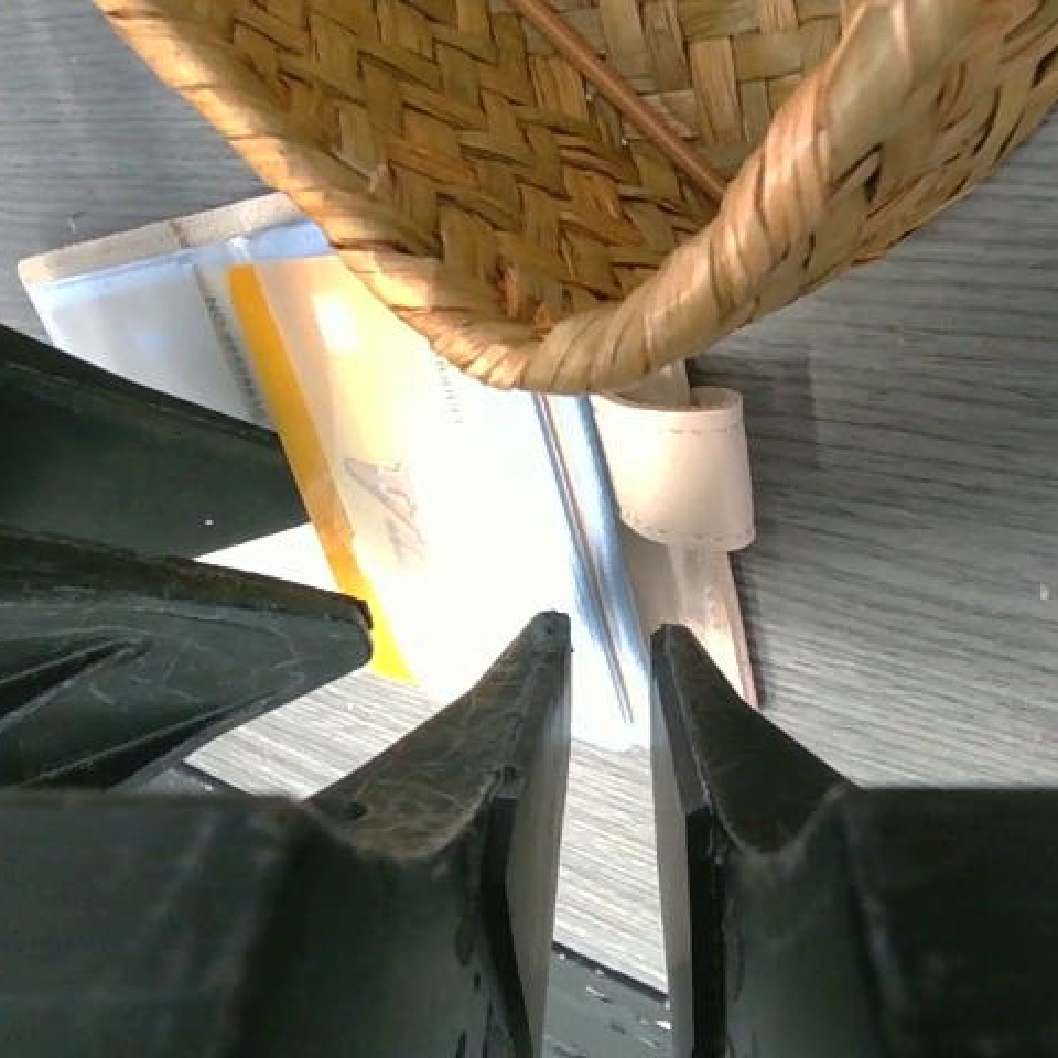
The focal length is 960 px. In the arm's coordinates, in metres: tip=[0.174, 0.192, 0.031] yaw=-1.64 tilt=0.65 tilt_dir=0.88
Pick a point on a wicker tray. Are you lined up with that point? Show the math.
Wicker tray: pixel (508, 164)
Where the gripper would land if lowered vertically: (632, 616)
Gap right in the image ≈ -0.004 m
Gap up in the image ≈ 0.073 m
Image right, in the arm's axes = (cos(yaw), sin(yaw)) = (cos(-1.64), sin(-1.64)) = (-0.069, -0.998)
Image up, in the arm's axes = (-sin(yaw), cos(yaw)) = (0.998, -0.069)
Move = gap right × image right + gap up × image up = -0.004 × (-0.069, -0.998) + 0.073 × (0.998, -0.069) = (0.073, -0.001) m
Goal = tip + move = (0.174, 0.192) + (0.073, -0.001) = (0.247, 0.191) m
Length of the move = √(0.073² + (-0.001)²) = 0.073 m
Lined up (within 0.02 m)? 0.073 ≥ 0.02, so no
